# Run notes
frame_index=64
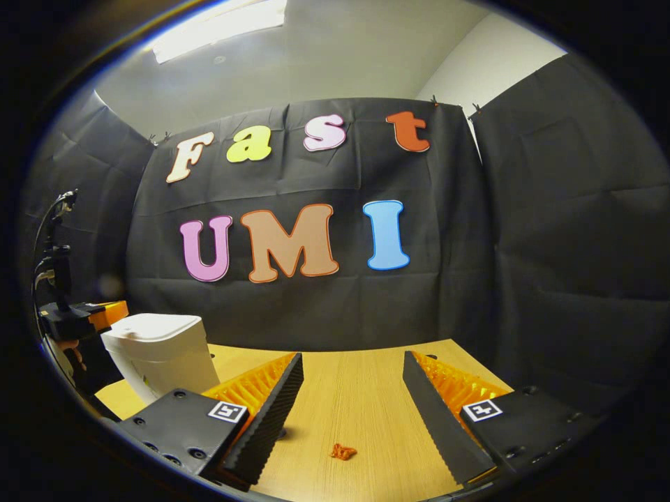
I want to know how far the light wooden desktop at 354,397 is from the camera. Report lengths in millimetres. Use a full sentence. The light wooden desktop at 354,397 is at a depth of 469 millimetres.
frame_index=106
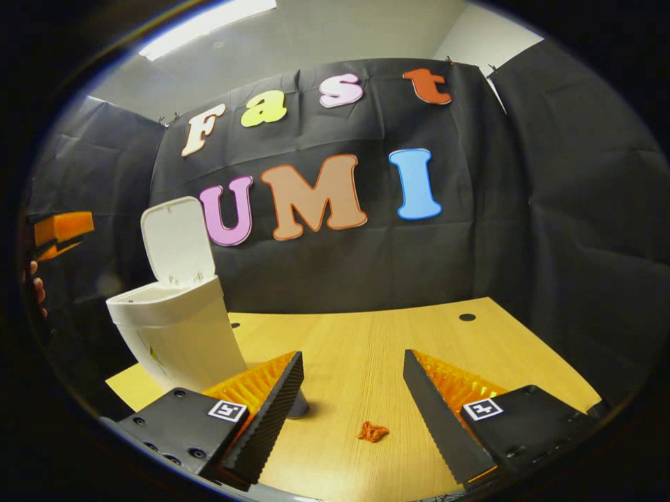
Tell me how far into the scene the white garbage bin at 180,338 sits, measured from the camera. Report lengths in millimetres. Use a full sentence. In camera coordinates, the white garbage bin at 180,338 has a depth of 266 millimetres.
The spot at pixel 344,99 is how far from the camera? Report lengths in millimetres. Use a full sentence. The distance between the lens and the spot at pixel 344,99 is 771 millimetres.
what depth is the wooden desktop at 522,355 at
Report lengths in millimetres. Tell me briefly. The wooden desktop at 522,355 sits 323 millimetres from the camera.
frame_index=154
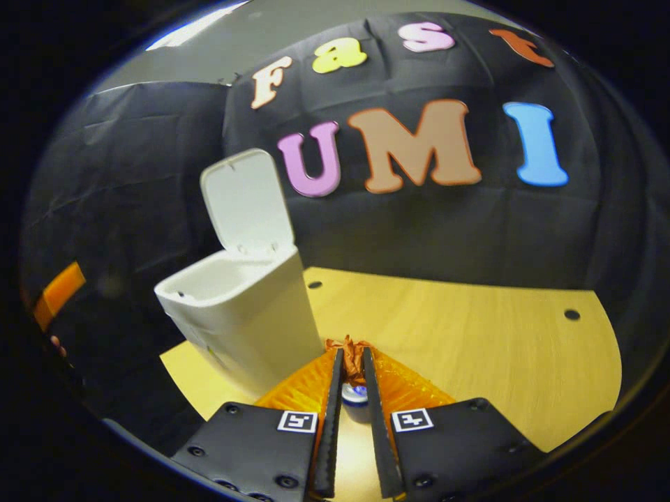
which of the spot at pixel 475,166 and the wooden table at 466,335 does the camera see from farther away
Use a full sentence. Of the spot at pixel 475,166 and the wooden table at 466,335, the one with the larger depth is the spot at pixel 475,166.
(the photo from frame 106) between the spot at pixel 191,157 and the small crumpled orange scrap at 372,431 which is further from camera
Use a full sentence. Comparing the small crumpled orange scrap at 372,431 and the spot at pixel 191,157, the more distant object is the spot at pixel 191,157.
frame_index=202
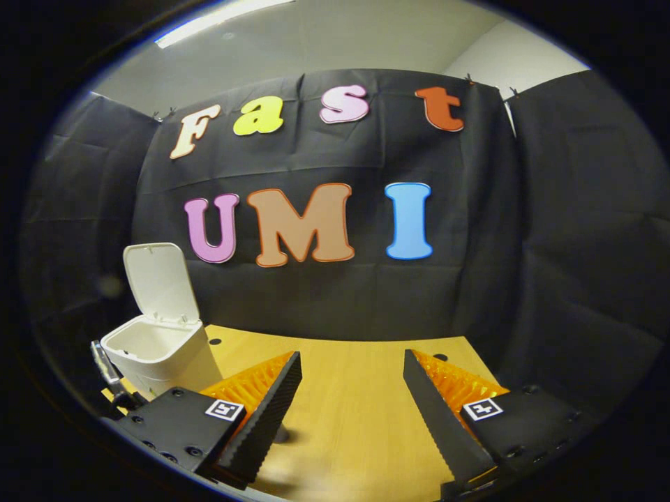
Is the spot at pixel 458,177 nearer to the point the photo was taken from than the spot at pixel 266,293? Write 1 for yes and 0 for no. 1
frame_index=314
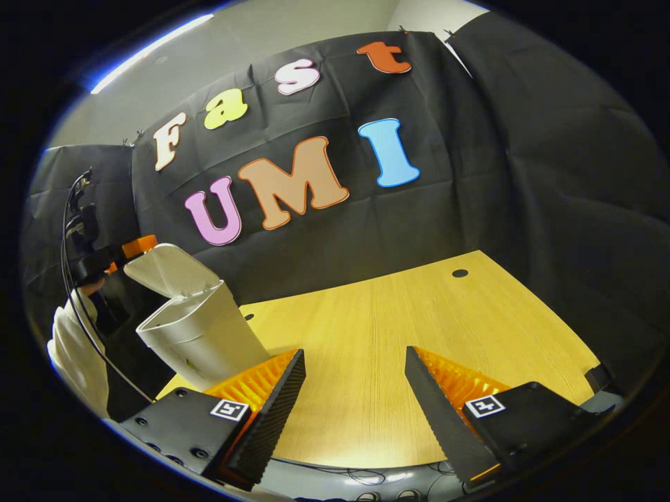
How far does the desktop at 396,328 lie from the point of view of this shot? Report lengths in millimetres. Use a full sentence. From the viewpoint of this photo, the desktop at 396,328 is 526 millimetres away.
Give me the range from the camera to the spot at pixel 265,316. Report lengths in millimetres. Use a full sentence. Looking through the camera, the spot at pixel 265,316 is about 832 millimetres away.
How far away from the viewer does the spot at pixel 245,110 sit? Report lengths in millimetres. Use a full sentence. From the viewpoint of this photo, the spot at pixel 245,110 is 773 millimetres away.
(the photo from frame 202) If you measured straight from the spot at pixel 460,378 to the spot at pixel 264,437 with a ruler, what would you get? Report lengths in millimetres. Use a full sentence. A straight line from the spot at pixel 460,378 to the spot at pixel 264,437 would be 103 millimetres long.
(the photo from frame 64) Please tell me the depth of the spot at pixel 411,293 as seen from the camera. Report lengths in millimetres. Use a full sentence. The image puts the spot at pixel 411,293 at a depth of 819 millimetres.
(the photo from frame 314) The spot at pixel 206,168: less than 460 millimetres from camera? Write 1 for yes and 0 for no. 0
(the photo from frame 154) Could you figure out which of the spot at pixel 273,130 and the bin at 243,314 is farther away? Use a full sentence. Between the spot at pixel 273,130 and the bin at 243,314, the more distant from the lens is the spot at pixel 273,130.
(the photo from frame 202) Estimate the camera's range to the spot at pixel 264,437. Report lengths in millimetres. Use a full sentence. The spot at pixel 264,437 has a depth from the camera of 61 millimetres.
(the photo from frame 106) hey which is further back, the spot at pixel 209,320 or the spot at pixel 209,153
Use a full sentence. Seen from the camera, of the spot at pixel 209,320 and the spot at pixel 209,153 the further one is the spot at pixel 209,153.
